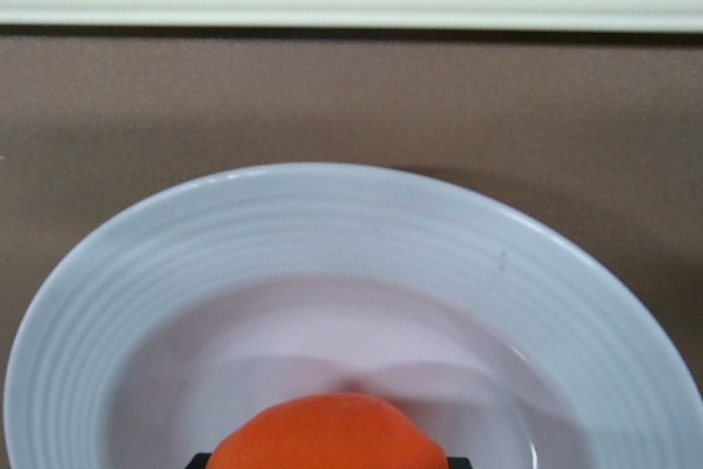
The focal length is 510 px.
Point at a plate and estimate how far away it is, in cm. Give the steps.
Position in the image: (250, 289)
Edges: (15, 340), (698, 391)
Span in the image = √((698 − 15)² + (391 − 340)²) = 685 px
Real span ≈ 18.9 cm
Distance = focal length × real span ÷ span in the image = 510 × 18.9 ÷ 685 = 14.1 cm
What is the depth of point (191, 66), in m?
0.141
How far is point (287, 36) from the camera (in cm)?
13.4
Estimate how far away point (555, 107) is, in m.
0.132
